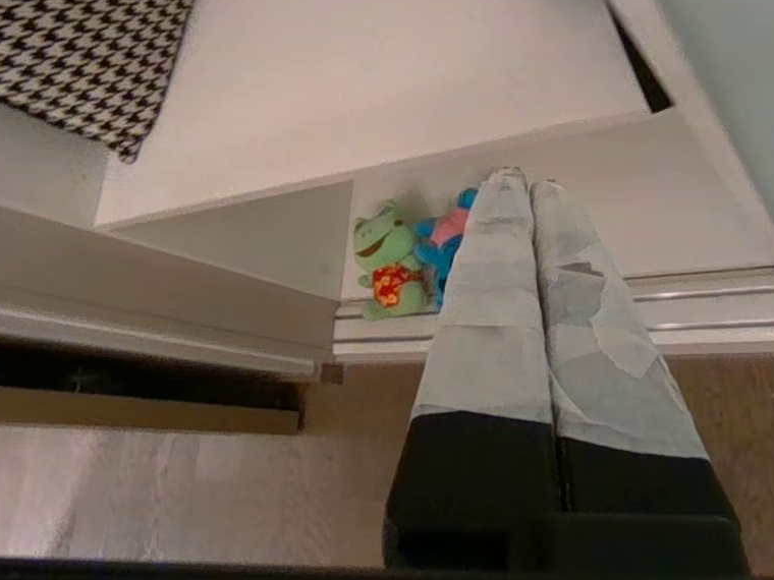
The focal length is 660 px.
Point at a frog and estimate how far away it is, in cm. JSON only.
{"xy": [386, 239], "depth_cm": 105.4}
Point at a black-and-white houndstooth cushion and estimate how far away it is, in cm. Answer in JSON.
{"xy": [60, 41], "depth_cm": 68.5}
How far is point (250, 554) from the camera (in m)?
1.216
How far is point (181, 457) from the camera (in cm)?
138.4
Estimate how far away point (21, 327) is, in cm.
79.5
